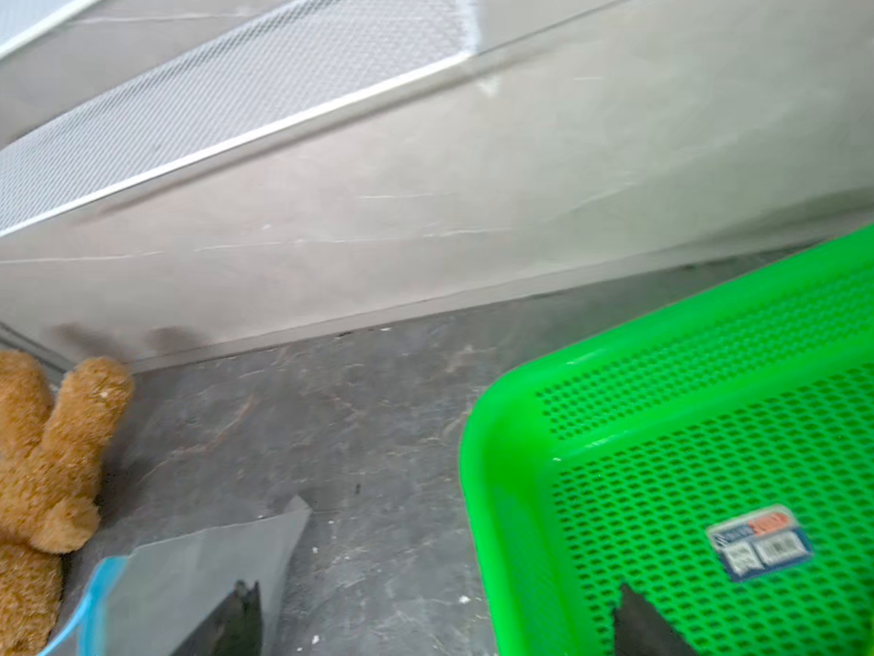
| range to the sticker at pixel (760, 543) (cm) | 32 |
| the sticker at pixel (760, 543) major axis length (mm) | 56 |
